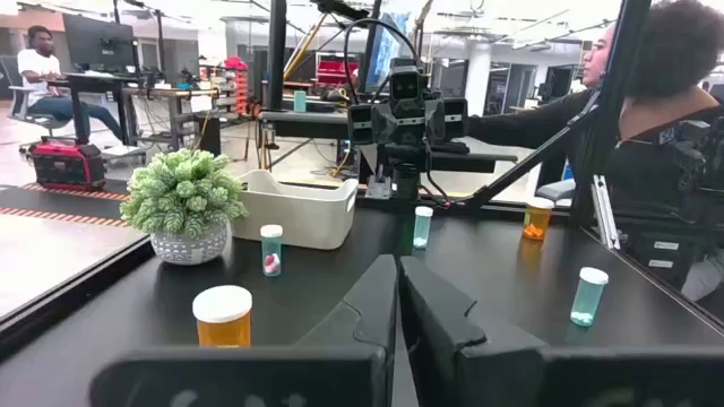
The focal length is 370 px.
What distance separates the small bottle seen at (269,265) from the camera, in cm? Roughly is fine.
The range from the camera to the small bottle seen at (269,265) is 39 centimeters.
Side offset from my fingertips to the small bottle seen at (269,265), in cm? Roughly is fine.
Centering the tool tip on the small bottle seen at (269,265) calls for a sideways translation of 11 centimeters left.
